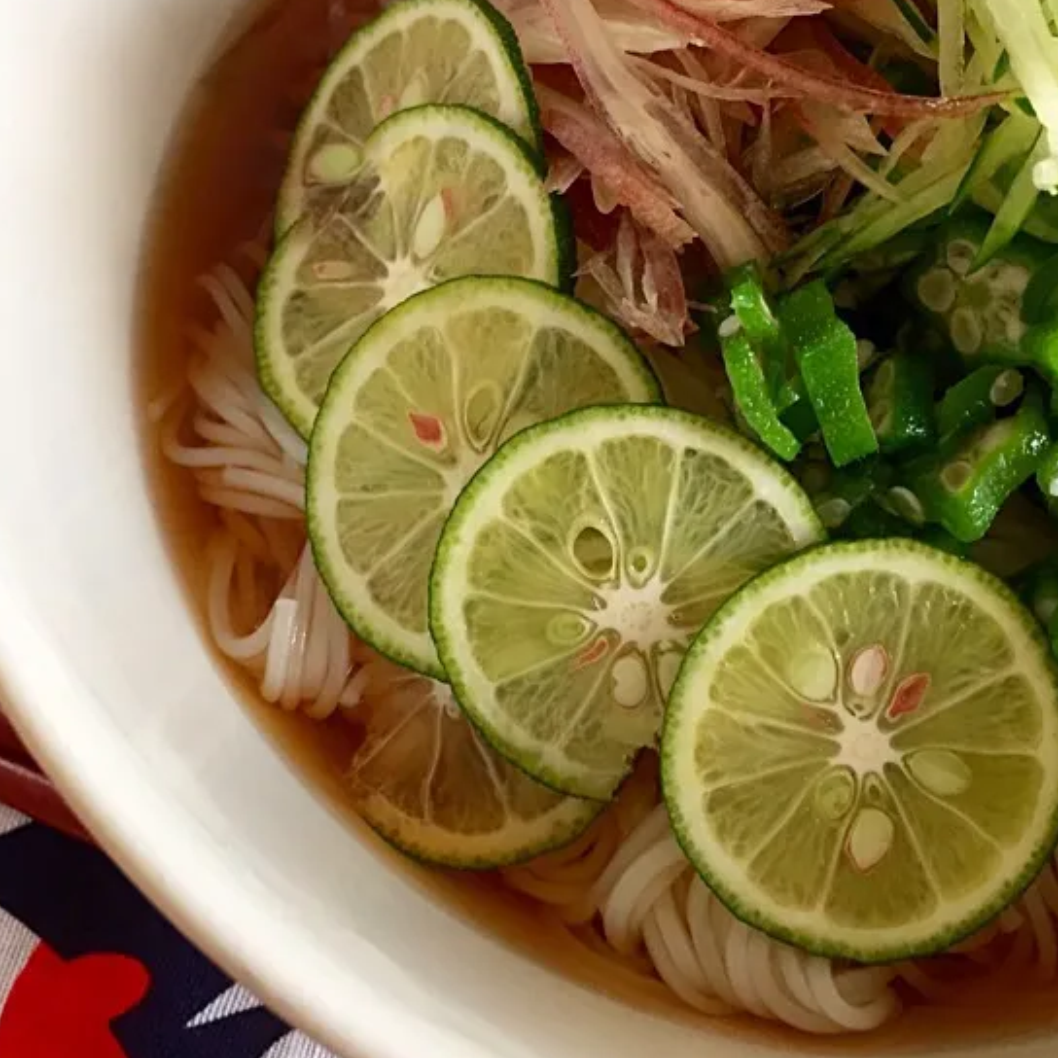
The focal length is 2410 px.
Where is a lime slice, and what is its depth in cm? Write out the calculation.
Pixel: (870, 751)
Edge pixels: (796, 942), (944, 557)
Size in the image = sqrt((944 - 796)**2 + (942 - 557)**2) = 412 px
Actual size ~ 4.1 cm
Distance = focal length * actual size / size in the image = 2410 * 4.1 / 412 = 24.0 cm
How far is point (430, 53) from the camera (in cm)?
27.0
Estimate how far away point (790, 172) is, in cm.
26.6
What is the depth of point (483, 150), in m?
0.262
